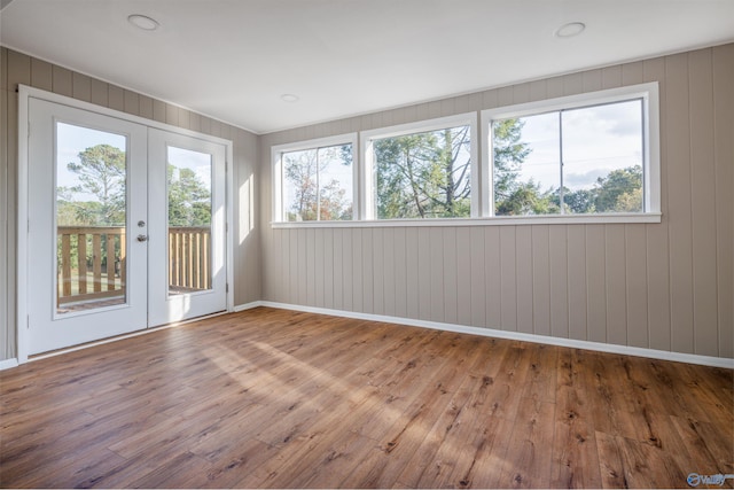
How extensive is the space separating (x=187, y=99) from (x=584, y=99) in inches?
156

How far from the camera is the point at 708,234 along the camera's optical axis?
8.79 feet

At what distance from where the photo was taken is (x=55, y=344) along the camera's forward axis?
296 cm

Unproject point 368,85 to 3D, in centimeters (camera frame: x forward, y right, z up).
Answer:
(339, 2, 158)

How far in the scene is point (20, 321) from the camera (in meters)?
2.71

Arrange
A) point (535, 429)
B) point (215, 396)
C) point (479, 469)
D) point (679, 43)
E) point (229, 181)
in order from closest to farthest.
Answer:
point (479, 469) < point (535, 429) < point (215, 396) < point (679, 43) < point (229, 181)

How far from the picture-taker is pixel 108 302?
332cm

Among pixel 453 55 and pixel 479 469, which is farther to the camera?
pixel 453 55

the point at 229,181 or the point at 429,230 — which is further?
the point at 229,181

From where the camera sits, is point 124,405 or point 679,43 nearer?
point 124,405

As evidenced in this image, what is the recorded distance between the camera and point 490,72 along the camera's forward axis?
312 cm

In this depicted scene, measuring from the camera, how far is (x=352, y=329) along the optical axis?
12.2ft

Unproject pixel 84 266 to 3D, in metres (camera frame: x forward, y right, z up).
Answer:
(3.13, -2.59, -0.20)

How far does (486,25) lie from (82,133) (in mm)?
3534

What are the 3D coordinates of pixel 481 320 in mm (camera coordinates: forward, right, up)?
(3498, 1165, -773)

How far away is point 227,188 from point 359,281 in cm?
213

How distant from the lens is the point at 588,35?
253cm

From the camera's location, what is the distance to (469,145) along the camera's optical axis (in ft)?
11.8

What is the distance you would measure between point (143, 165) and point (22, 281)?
146cm

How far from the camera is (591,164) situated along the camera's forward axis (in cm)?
309

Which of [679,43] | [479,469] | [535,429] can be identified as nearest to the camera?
[479,469]

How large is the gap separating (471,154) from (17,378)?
4.19 metres

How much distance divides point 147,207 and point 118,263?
634 millimetres
